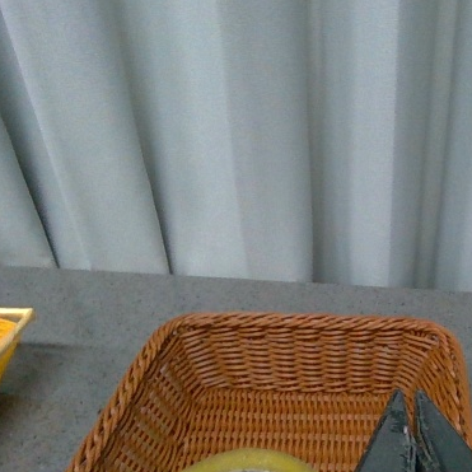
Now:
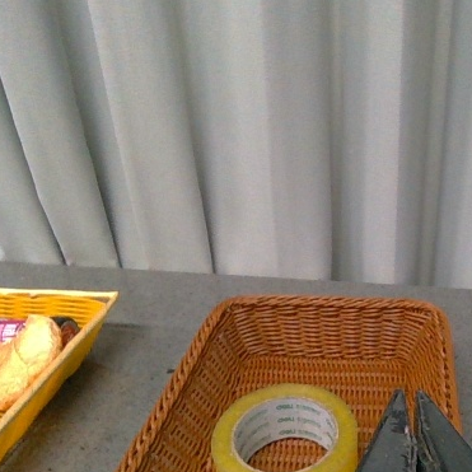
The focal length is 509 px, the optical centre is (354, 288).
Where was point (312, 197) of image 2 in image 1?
[286, 183]
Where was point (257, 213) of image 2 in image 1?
[219, 202]
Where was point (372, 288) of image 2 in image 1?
[361, 292]
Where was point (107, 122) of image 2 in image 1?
[23, 87]
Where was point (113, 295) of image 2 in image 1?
[28, 313]
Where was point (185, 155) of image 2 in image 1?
[124, 130]
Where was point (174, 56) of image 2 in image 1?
out of view
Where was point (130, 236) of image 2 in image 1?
[66, 230]
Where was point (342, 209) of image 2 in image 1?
[325, 197]
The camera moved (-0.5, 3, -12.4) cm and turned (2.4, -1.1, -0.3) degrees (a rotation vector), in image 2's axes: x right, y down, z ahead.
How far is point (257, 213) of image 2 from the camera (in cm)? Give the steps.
Match in image 1: (219, 202)
Lens distortion: small
With the camera's turn undone = (219, 202) rotated by (-2.4, 1.1, 0.3) degrees = (231, 223)
Disparity in x = 231 − 257 = -26 px
Pixels from centre = 231 − 354 = -123 px
Depth = (focal length × move right − pixels from centre × move ahead) / disparity = (509 × (-0.5) − (-123) × (-12.4)) / (-26) = (-254.5 − 1525.2) / (-26) = -1779.7 / (-26) = 68.5 cm
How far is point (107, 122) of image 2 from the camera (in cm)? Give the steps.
Match in image 1: (23, 87)
Lens distortion: too large to triangulate
Depth by eye ≈ 63.4 cm
